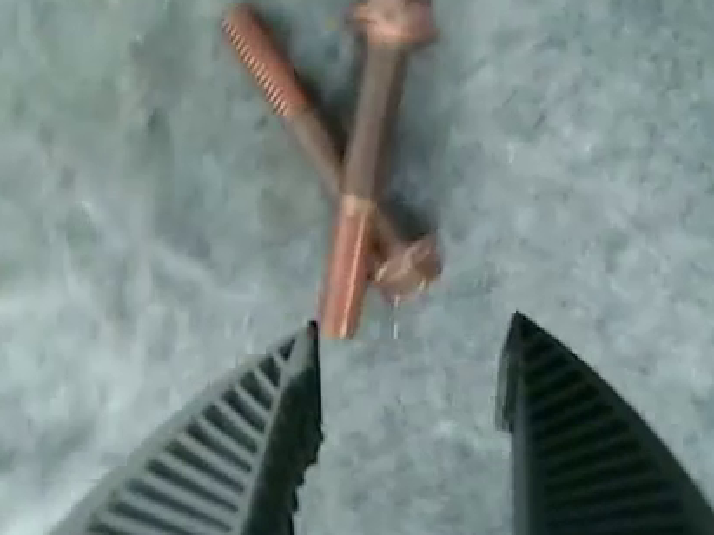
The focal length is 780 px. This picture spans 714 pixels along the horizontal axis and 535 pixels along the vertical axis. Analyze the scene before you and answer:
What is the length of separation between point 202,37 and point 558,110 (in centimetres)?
8.0

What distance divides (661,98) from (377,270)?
7.1 centimetres

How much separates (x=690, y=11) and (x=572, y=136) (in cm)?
3.4

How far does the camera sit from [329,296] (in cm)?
17.4

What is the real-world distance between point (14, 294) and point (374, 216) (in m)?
0.10

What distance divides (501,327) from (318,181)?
0.177ft

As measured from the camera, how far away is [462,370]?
185 millimetres

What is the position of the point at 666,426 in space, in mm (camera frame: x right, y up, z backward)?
(71, -37, -178)

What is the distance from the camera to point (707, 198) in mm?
163

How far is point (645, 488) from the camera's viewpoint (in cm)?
8.8

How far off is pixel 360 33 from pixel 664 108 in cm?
6.6

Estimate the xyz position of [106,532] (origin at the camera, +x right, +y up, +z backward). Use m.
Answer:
(-0.028, -0.030, -0.091)

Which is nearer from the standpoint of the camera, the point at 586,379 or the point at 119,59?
the point at 586,379

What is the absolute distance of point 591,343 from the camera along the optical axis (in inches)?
6.95

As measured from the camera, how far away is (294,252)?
18.6 cm

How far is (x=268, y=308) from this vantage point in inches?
7.53

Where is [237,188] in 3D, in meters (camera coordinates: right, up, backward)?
(-0.028, 0.018, -0.184)

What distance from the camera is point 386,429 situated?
0.634 feet

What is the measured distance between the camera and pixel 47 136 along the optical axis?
0.19m

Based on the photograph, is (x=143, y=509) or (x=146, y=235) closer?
(x=143, y=509)

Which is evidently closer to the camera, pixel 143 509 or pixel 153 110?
pixel 143 509
